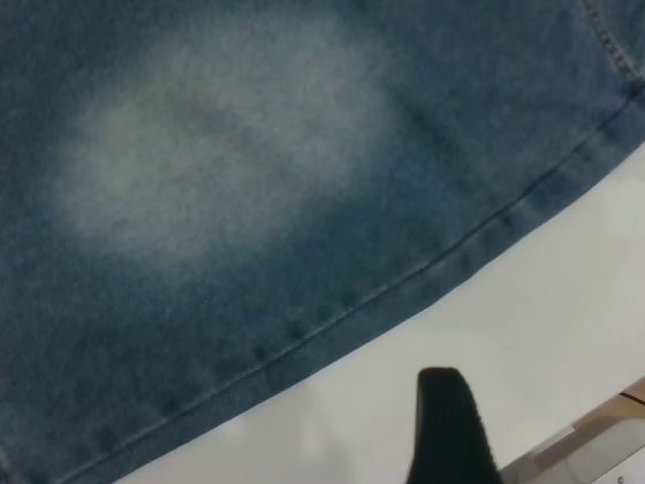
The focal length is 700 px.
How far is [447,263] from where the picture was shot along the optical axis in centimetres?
29.3

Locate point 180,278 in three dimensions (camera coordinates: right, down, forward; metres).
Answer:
(-0.051, 0.013, 0.255)

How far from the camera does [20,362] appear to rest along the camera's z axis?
0.238 m

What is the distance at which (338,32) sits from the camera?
0.272m

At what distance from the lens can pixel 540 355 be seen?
12.23 inches

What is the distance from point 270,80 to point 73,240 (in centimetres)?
9.1

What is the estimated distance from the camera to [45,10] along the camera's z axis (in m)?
0.238

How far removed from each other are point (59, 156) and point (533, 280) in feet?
0.652

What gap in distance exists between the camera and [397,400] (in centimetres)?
28.7

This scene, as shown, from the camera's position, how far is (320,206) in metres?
0.272

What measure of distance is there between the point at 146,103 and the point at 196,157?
0.082 feet

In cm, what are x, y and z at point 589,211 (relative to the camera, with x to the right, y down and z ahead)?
(11.9, -1.4, 31.9)

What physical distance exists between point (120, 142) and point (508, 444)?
0.665 ft

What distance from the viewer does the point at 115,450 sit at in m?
0.248

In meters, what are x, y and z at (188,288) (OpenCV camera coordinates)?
(-0.049, 0.017, 0.255)

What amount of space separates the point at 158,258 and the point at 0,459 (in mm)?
84

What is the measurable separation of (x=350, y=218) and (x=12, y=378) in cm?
13.3

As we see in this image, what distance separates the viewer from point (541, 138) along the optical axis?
12.08 inches
